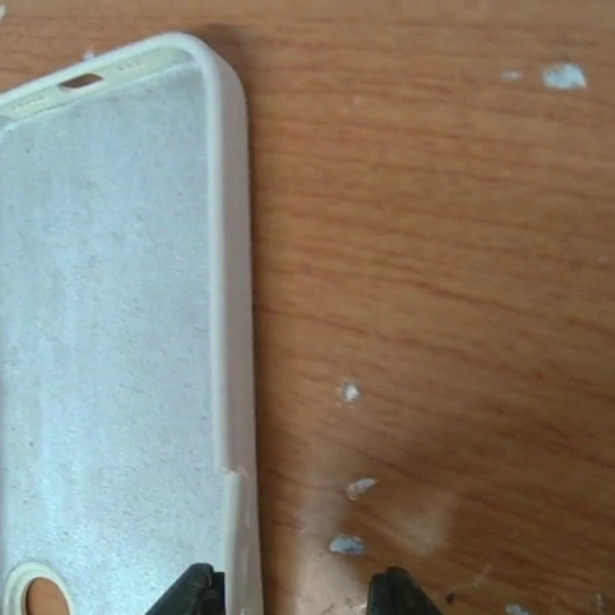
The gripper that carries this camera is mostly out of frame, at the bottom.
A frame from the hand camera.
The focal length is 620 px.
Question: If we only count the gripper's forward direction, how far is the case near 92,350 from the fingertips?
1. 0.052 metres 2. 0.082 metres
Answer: 1.

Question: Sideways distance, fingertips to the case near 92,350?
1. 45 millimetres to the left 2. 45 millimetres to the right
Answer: 1.

